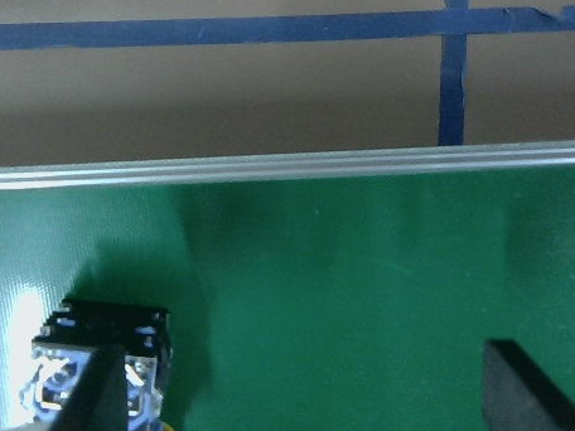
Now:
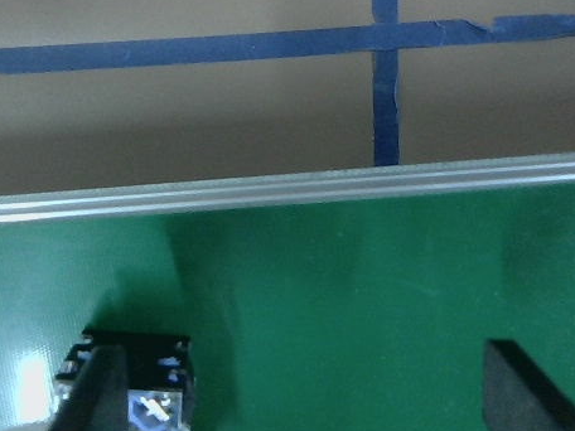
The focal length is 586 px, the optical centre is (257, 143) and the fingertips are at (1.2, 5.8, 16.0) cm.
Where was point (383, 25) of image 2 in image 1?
[454, 10]
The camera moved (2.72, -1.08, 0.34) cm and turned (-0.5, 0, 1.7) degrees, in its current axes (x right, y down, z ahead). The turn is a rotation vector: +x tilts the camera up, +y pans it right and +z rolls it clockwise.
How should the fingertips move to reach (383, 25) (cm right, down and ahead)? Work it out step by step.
Match in image 1: (454, 10)
Lens distortion: small
With the camera's turn undone = (454, 10) rotated by (0.5, 0, -1.7) degrees = (450, -1)
Parallax in x = 450 - 383 = 67 px
Pixels from centre = 450 - 257 = 193 px
Depth = (focal length * move right - pixels from centre * move ahead) / parallax = (586 * 2.72 - 193 * 0.34) / 67 = (1593.92 - 65.62) / 67 = 1528.3 / 67 = 22.8 cm
Right of the camera = (x - centre x) * depth / focal length = (383 - 257) * 22.8 / 586 = 4.9 cm
Down from the camera = (y - centre y) * depth / focal length = (25 - 143) * 22.8 / 586 = -4.6 cm
From the fingertips = (right, down, depth) - fingertips = (4.9, -4.6, 22.8) - (1.2, 5.8, 16.0) = (3.7, -10.4, 6.8) cm
Is that point where the fingertips would close? no
